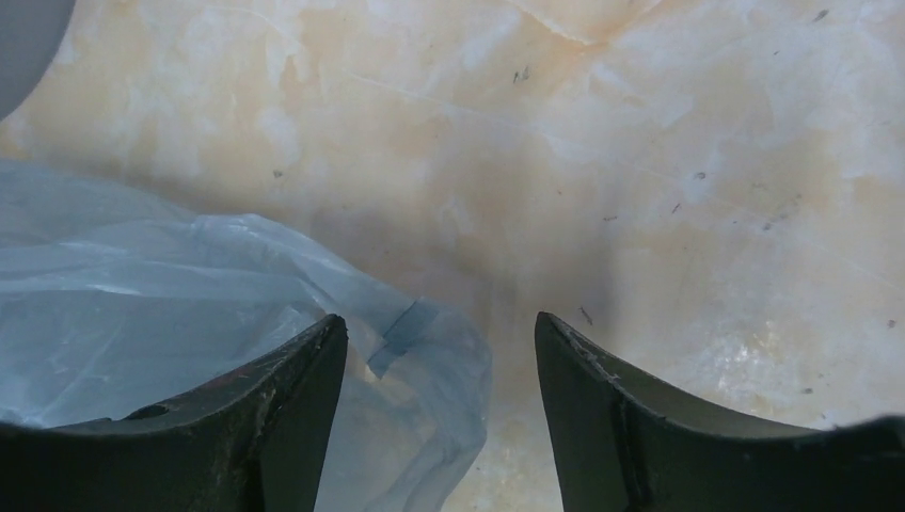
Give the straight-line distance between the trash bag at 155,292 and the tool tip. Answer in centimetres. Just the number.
11.9
